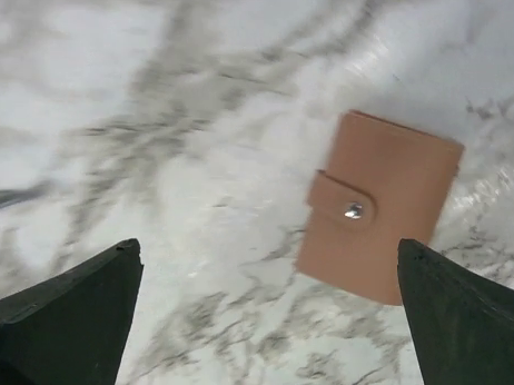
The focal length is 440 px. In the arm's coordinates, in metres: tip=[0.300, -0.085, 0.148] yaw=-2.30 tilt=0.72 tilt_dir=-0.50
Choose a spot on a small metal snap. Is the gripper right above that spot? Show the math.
Small metal snap: at (354, 211)
Going straight down, the gripper lands at: (317, 187)
Offset right in the picture ≈ 0.023 m
Offset up in the picture ≈ -0.014 m
Picture right, in the arm's axes = (cos(yaw), sin(yaw)) = (cos(-2.30), sin(-2.30)) = (-0.666, -0.746)
Picture up, in the arm's axes = (-sin(yaw), cos(yaw)) = (0.746, -0.666)
Move = offset right * picture right + offset up * picture up = 0.023 * (-0.666, -0.746) + (-0.014) * (0.746, -0.666) = (-0.026, -0.008) m
New position = tip + move = (0.300, -0.085) + (-0.026, -0.008) = (0.274, -0.093) m
Distance to move = sqrt((-0.026)^2 + (-0.008)^2) = 0.027 m
Lined up (within 0.02 m)? 0.027 >= 0.02, so no
